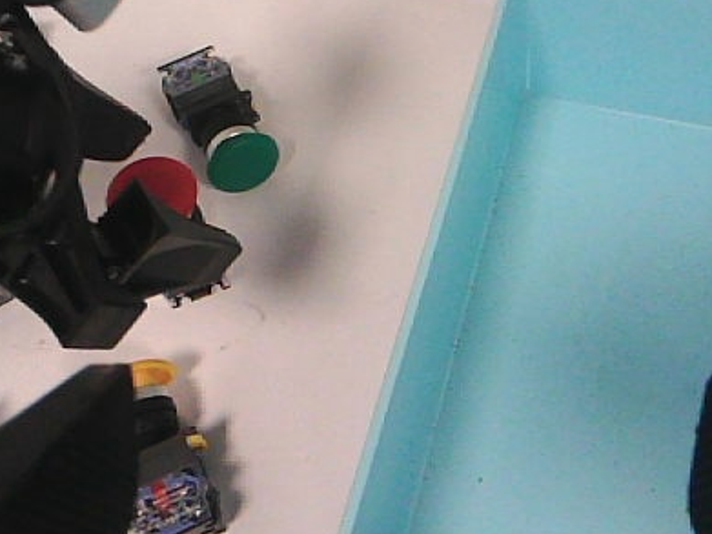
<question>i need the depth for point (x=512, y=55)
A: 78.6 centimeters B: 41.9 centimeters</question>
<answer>B</answer>
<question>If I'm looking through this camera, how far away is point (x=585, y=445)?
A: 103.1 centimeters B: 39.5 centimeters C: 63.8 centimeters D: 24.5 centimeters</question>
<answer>B</answer>
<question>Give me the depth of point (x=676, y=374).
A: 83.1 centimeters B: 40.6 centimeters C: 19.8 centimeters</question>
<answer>B</answer>
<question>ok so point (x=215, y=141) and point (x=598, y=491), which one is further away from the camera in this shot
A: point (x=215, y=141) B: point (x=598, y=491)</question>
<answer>A</answer>
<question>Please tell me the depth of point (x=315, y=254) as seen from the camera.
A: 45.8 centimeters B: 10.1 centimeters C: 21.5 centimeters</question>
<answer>A</answer>
